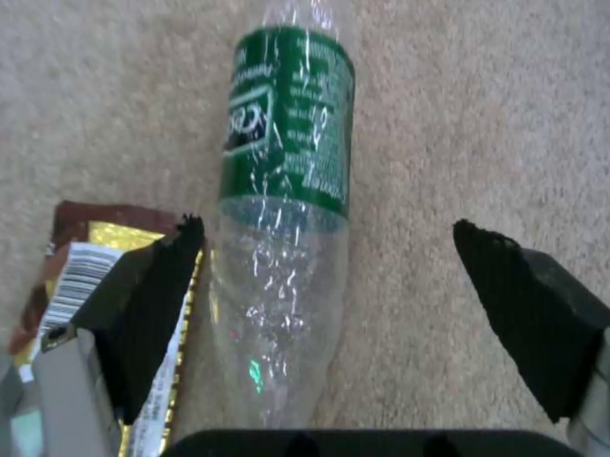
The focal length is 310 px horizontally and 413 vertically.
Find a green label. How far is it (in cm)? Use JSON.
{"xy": [291, 105], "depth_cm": 12.2}
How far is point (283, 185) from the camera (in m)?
0.120
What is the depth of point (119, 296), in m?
0.076
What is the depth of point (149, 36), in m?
0.180
